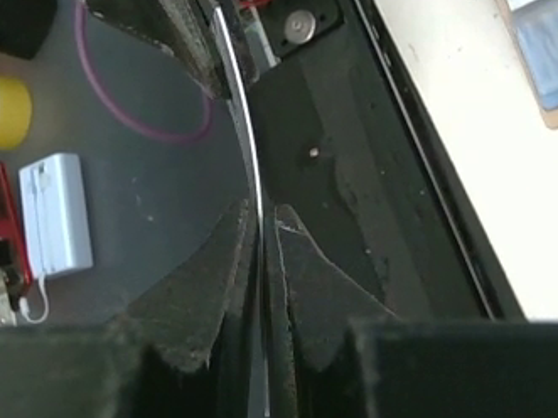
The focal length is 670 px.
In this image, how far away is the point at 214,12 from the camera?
0.504ft

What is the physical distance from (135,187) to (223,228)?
0.547 metres

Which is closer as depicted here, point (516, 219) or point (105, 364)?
point (105, 364)

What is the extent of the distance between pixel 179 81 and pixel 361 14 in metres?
0.195

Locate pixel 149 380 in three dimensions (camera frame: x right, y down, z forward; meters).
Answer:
(-0.008, 0.011, 0.043)

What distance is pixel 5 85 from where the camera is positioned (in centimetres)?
73.7

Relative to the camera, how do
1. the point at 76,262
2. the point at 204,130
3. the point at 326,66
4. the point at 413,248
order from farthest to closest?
the point at 76,262
the point at 204,130
the point at 326,66
the point at 413,248

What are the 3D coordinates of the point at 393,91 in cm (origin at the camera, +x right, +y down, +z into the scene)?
(8.9, -9.1, 50.8)

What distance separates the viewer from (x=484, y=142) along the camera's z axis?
1.518ft

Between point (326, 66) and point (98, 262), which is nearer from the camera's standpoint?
point (326, 66)

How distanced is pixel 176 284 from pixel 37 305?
2.205 ft

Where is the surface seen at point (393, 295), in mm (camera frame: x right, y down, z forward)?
(84, 63, 500)

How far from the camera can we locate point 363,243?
51.4cm

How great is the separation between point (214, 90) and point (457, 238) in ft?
1.154

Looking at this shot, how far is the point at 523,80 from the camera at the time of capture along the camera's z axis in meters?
0.449

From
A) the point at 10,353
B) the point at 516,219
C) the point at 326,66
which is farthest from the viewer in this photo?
the point at 326,66

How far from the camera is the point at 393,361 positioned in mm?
35

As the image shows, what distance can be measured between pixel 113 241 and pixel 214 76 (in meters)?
0.541

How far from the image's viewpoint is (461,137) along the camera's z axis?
1.551 feet

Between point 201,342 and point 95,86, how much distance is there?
2.152 ft

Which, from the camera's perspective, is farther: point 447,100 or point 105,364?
point 447,100

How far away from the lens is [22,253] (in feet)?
2.414

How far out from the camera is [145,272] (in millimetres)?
645
